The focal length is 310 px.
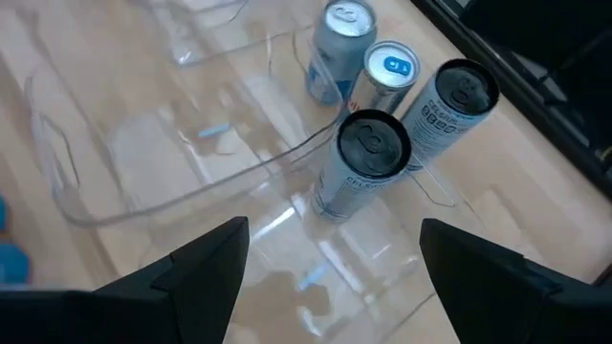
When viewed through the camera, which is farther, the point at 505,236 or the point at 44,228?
the point at 505,236

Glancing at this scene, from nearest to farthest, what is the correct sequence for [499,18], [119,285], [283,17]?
[119,285] → [283,17] → [499,18]

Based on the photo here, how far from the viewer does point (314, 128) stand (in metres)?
0.397

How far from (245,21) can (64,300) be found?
0.478m

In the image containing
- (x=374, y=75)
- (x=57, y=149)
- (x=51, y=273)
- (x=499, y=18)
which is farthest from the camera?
(x=499, y=18)

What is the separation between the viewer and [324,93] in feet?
1.236

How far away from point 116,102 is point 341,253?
332 mm

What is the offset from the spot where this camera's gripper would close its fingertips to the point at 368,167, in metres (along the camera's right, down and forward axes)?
(0.032, -0.023, 0.107)

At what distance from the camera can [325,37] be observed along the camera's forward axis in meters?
0.309

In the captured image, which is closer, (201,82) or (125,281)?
(125,281)

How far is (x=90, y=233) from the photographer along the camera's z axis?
330 mm

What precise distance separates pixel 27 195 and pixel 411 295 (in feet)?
1.434

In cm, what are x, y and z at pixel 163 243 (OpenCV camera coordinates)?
(-15.5, 7.5, 33.4)

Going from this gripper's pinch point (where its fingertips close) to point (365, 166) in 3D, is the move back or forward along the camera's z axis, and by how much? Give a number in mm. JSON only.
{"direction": "forward", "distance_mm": 107}

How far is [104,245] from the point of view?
328 millimetres

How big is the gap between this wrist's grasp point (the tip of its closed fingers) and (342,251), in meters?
0.250

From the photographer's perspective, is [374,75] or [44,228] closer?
[374,75]

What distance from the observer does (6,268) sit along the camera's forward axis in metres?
0.282

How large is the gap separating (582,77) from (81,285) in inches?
71.28

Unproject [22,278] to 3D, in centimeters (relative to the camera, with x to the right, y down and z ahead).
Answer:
(-27.7, 10.2, 29.9)

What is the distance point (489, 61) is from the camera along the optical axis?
1.455ft

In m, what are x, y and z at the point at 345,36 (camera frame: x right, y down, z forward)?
(0.038, -0.133, 0.299)

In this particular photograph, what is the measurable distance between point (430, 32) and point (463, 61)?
0.250 metres

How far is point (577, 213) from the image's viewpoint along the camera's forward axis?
0.389 m

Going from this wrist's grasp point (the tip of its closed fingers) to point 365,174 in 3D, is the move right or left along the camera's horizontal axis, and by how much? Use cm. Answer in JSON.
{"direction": "right", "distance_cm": 3.0}

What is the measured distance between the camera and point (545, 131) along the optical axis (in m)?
0.421

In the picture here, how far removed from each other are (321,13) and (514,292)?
310mm
